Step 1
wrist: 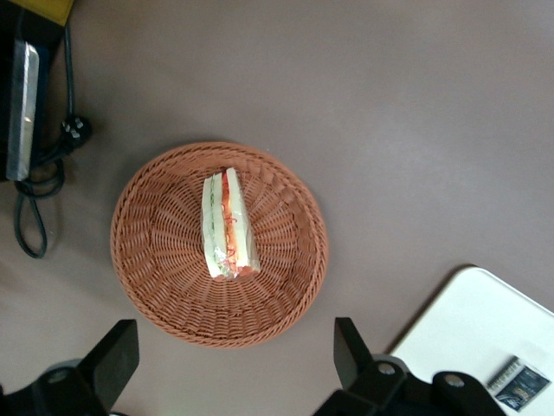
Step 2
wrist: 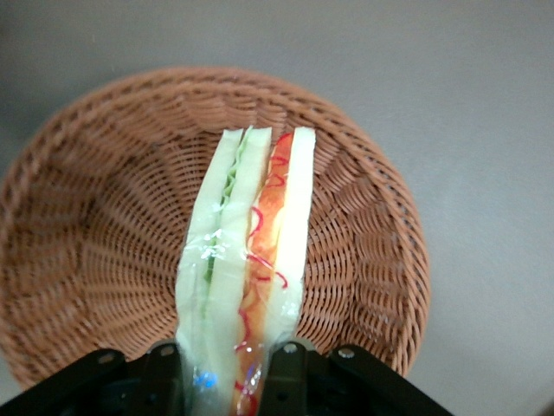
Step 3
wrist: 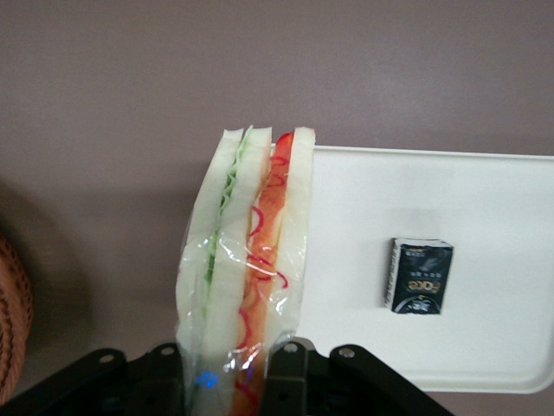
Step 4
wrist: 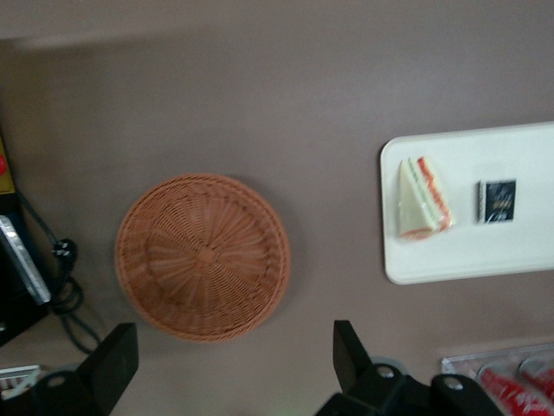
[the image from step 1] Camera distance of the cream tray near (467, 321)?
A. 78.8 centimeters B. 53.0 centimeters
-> B
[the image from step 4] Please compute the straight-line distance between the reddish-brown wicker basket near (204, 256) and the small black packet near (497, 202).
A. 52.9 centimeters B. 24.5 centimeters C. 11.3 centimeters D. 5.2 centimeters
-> A
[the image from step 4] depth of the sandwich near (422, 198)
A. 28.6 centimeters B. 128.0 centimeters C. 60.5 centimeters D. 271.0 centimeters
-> C
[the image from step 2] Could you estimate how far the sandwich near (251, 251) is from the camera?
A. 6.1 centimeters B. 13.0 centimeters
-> B
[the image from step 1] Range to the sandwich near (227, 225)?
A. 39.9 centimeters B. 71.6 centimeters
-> A
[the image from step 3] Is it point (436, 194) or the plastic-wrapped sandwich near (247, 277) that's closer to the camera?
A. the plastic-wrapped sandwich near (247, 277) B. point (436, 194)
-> A
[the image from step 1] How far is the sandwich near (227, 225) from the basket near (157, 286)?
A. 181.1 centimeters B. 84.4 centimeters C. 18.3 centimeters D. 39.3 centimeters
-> C
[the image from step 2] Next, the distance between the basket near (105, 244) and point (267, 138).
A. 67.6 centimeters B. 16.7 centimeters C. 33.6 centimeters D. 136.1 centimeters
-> B
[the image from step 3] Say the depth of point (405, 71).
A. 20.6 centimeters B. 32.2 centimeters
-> B
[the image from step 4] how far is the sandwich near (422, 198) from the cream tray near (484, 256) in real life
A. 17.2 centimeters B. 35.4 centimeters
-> A
